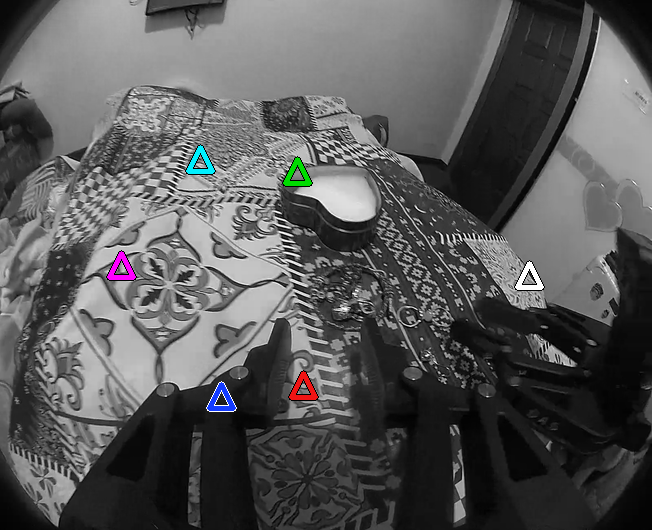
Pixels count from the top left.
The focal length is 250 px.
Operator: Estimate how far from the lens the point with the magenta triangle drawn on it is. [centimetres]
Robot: 13.5 cm
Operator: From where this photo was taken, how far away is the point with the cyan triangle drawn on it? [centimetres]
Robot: 26.9 cm
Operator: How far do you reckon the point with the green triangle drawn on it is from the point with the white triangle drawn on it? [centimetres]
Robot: 33.5 cm
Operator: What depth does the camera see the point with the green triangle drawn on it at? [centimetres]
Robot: 24.8 cm
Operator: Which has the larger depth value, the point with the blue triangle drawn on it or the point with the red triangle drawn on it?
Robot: The point with the red triangle drawn on it
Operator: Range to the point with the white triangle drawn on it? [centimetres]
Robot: 26.7 cm
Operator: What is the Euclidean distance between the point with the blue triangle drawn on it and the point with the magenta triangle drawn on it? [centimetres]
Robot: 14.0 cm
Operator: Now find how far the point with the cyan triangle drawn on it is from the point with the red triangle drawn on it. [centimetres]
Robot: 28.4 cm
